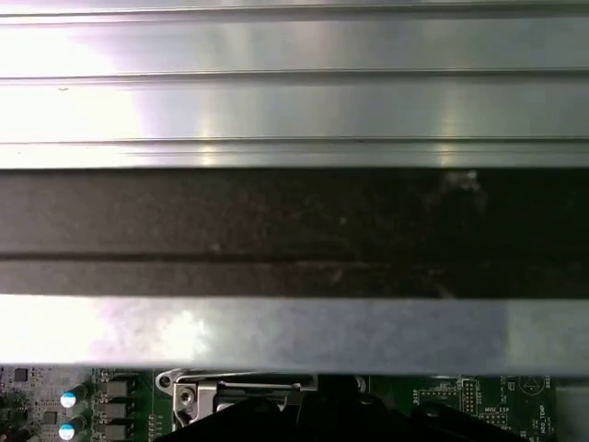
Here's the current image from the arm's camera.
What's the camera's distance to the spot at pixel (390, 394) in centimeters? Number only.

17.6

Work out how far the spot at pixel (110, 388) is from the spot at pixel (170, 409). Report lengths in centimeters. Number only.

3.1

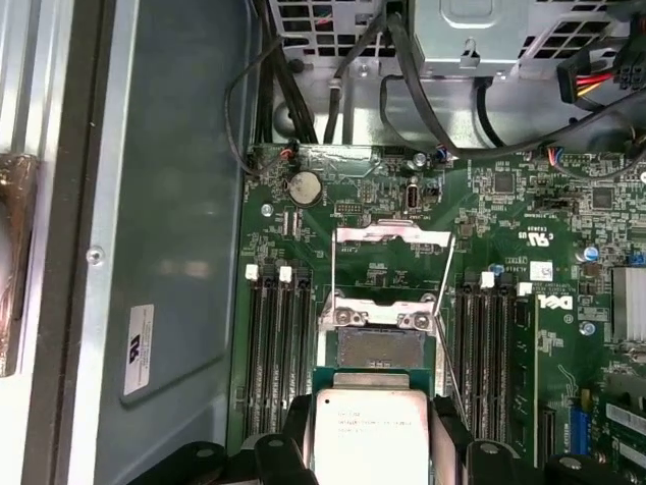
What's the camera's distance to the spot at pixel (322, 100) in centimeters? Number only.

28.1

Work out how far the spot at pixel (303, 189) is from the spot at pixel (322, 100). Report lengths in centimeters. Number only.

7.2

